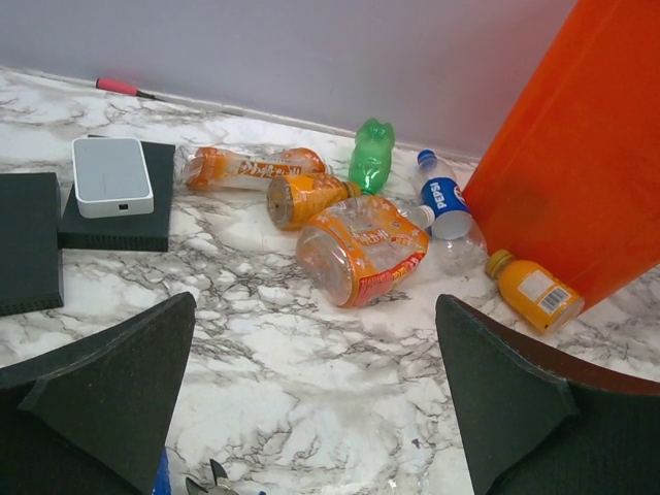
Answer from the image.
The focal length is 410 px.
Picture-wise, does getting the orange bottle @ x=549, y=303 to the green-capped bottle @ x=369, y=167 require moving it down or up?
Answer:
Up
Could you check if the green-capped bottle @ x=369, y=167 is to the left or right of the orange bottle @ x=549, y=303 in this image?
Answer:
Left
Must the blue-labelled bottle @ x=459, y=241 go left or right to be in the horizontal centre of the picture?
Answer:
Left
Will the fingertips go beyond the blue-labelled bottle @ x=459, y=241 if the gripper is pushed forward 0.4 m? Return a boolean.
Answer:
True
